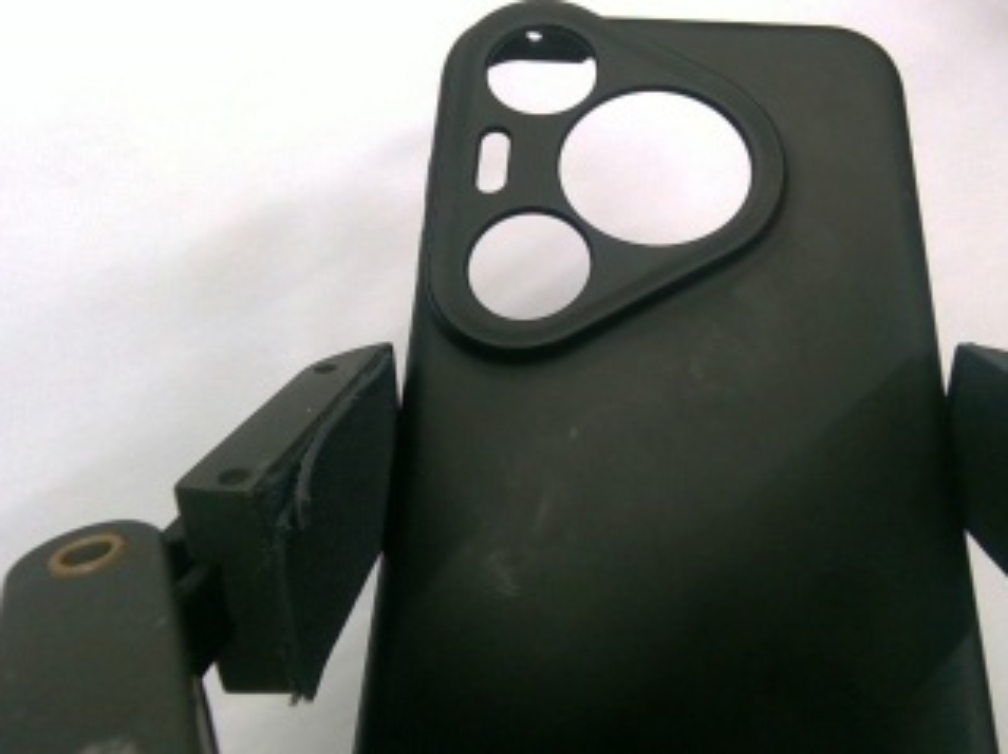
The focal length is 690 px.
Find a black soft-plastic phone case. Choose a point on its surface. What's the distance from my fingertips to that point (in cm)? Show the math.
Where the fingertips would meet: pixel (660, 386), depth ≈ 11.2 cm
Black soft-plastic phone case: pixel (676, 584), depth ≈ 8.1 cm
Forward = object depth - fingertip depth = 8.1 - 11.2 = -3.1 cm
Right of the fingertips ≈ -0.1 cm
Down from the fingertips ≈ 2.3 cm
Total distance = sqrt(forward^2 + right^2 + down^2) = sqrt((-3.1)^2 + (-0.1)^2 + 2.3^2) = 3.9 cm
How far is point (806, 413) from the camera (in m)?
0.087
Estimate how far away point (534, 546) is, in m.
0.081
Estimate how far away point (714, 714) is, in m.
0.078
